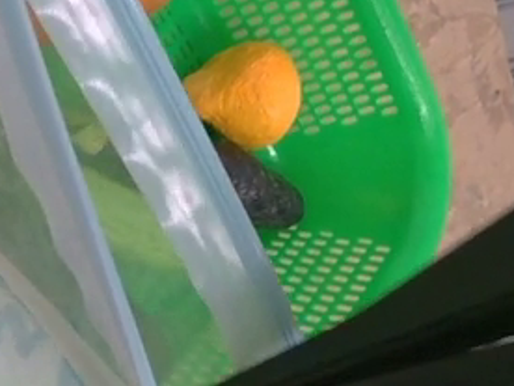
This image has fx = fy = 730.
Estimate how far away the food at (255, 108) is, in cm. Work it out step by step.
Physical size ≈ 5.4 cm
Edges: (227, 51), (273, 143)
Size in the image = √((273 − 227)² + (143 − 51)²) = 103 px
Distance from the camera = focal length × physical size / size in the image = 730 × 5.4 / 103 = 38.3 cm
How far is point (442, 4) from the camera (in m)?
0.570
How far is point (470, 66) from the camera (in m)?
0.596
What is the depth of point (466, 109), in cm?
59.0
